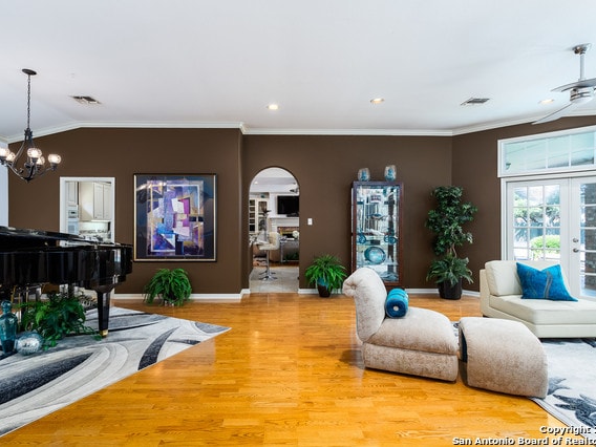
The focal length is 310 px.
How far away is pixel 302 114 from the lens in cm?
462

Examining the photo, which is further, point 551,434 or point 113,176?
point 113,176

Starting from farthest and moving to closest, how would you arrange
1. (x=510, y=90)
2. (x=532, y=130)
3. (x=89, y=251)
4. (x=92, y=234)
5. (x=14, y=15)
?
(x=92, y=234) → (x=532, y=130) → (x=510, y=90) → (x=89, y=251) → (x=14, y=15)

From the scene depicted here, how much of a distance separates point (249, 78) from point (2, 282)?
2.95 m

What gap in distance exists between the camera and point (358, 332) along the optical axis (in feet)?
8.65

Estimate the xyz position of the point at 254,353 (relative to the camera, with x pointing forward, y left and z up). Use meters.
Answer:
(2.92, 0.42, -1.23)

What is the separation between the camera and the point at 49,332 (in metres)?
2.98

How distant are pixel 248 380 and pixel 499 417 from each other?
1714mm

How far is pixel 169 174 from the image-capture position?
16.1 ft

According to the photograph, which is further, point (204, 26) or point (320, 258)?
point (320, 258)

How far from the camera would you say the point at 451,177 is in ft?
18.4

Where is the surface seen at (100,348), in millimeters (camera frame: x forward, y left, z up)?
(2885, 1901, -1202)

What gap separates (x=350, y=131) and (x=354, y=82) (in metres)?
1.92

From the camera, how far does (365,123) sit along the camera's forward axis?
508 cm

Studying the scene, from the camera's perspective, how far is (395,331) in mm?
2529

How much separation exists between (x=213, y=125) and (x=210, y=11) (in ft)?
8.99

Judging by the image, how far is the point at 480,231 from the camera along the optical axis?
531cm

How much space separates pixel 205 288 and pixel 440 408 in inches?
148

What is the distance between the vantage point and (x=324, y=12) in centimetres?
233

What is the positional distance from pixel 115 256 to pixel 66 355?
97 centimetres

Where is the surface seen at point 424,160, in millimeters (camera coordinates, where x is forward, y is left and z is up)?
(5569, -2218, 1122)

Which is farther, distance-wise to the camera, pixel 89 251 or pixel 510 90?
pixel 510 90

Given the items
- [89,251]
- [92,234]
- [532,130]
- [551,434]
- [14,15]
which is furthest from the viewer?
[92,234]
